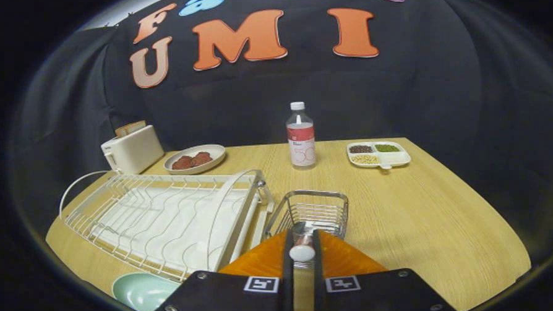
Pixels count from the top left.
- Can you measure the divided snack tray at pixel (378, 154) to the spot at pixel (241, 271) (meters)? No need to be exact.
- 0.46 meters.
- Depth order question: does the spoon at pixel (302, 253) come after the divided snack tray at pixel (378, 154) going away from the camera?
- No.
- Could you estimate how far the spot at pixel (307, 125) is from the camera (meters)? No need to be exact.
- 0.39 meters.
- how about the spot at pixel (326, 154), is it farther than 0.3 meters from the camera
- Yes.
